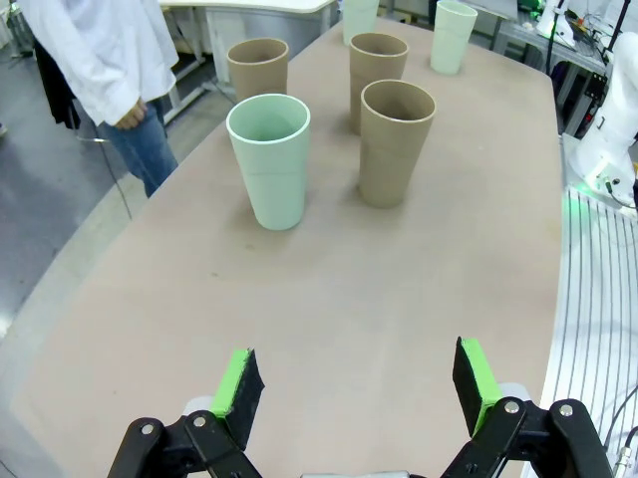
Operator: Getting the taupe cup seen at column 397, row 110 to the mint cup seen at column 269, row 124 means moving it which way on screen, right or left?
Robot: left
Operator: Does the mint cup seen at column 269, row 124 have a width larger than 5.7 cm?
Robot: yes
